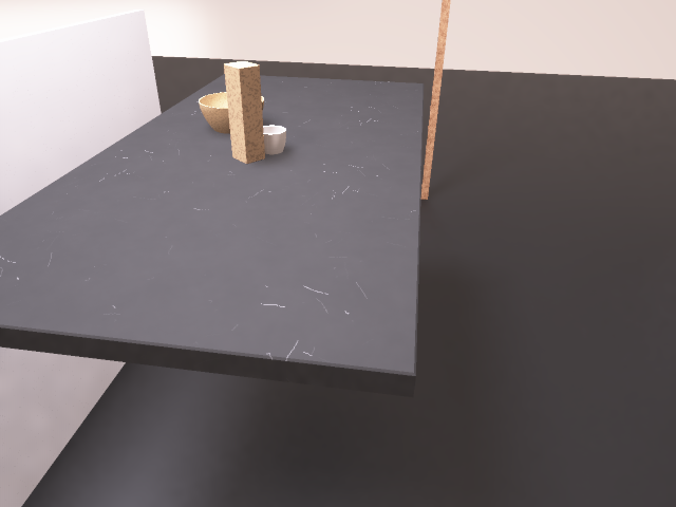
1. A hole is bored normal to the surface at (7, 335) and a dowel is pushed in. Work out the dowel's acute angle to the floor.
0°
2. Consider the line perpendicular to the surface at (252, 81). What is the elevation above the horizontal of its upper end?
0°
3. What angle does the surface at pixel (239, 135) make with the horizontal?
90°
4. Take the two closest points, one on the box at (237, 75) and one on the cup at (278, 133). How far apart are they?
0.3 inches
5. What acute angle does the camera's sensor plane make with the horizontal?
59°
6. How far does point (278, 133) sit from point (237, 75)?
4.9 inches
